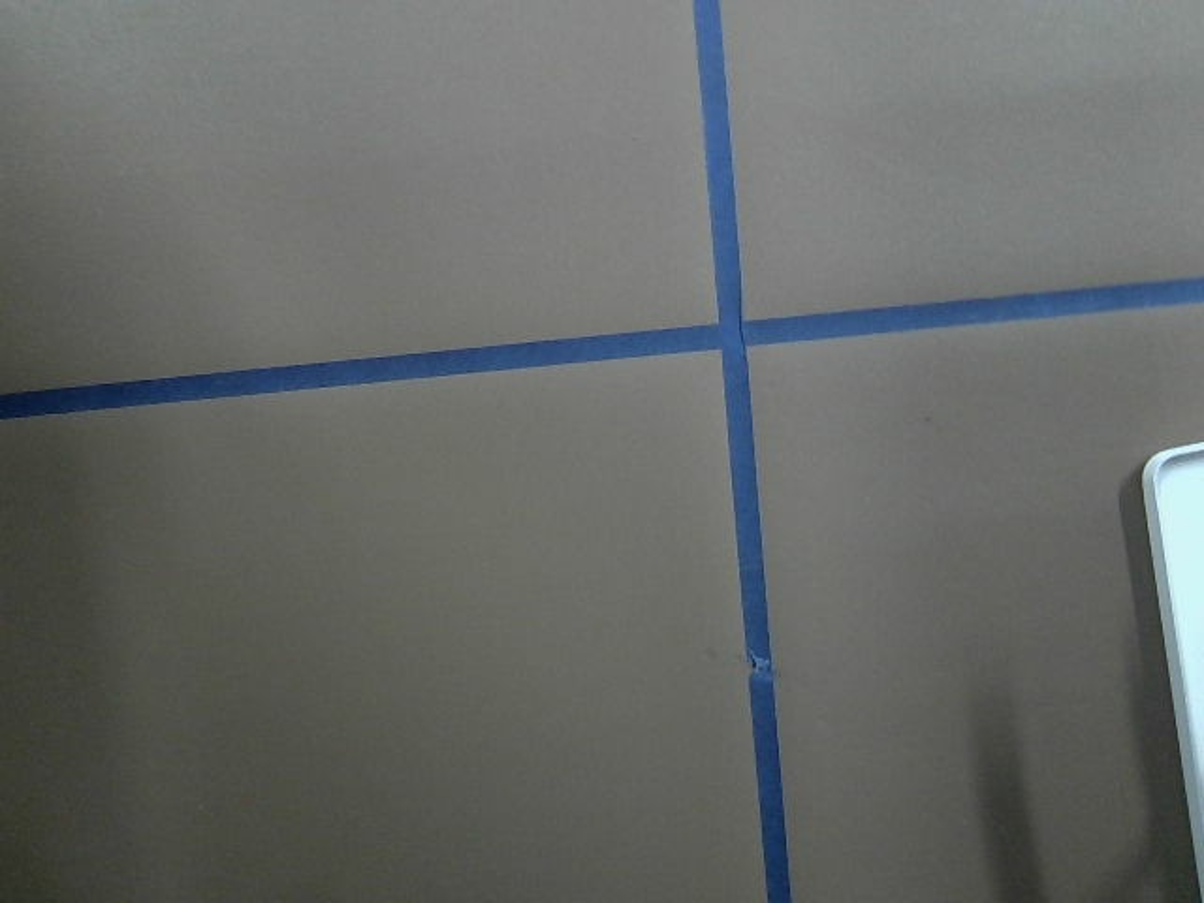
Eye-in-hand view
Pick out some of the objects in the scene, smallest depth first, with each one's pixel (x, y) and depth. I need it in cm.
- blue tape: [712, 70], 33.1 cm
- blue tape: [905, 318], 33.9 cm
- blue tape: [285, 379], 34.6 cm

